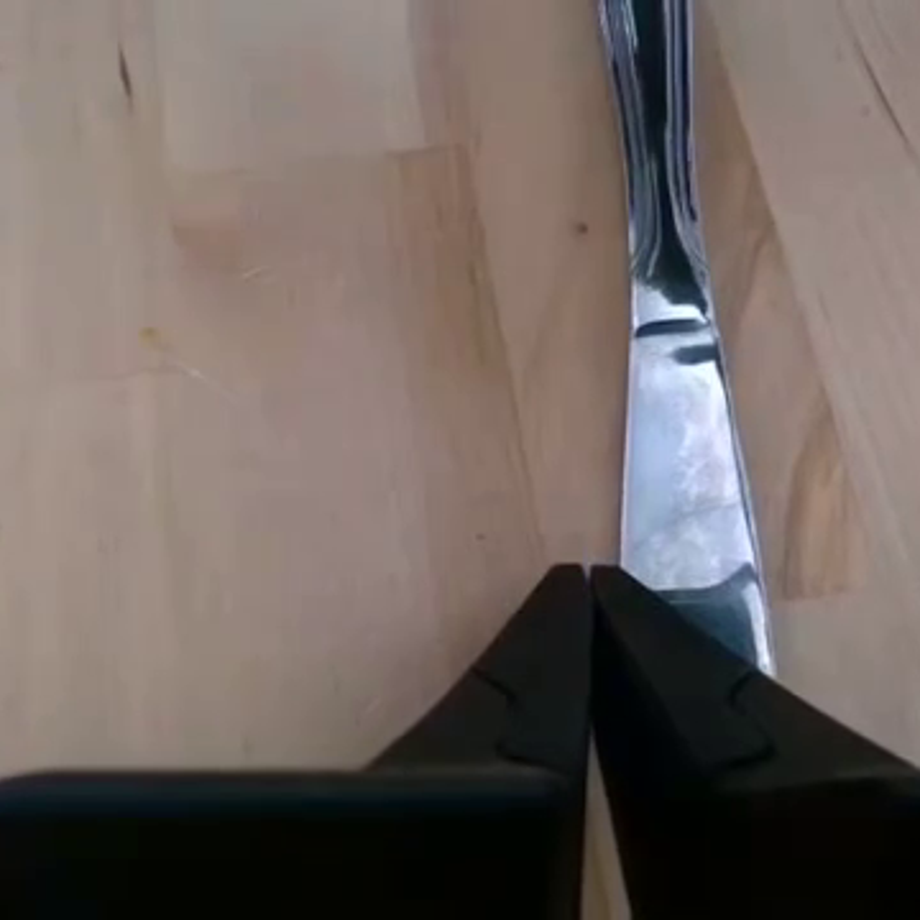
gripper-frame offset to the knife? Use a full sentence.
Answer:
Getting the fingertips onto the knife requires moving 1.1 centimeters right, 1.2 centimeters up and 0.7 centimeters back.
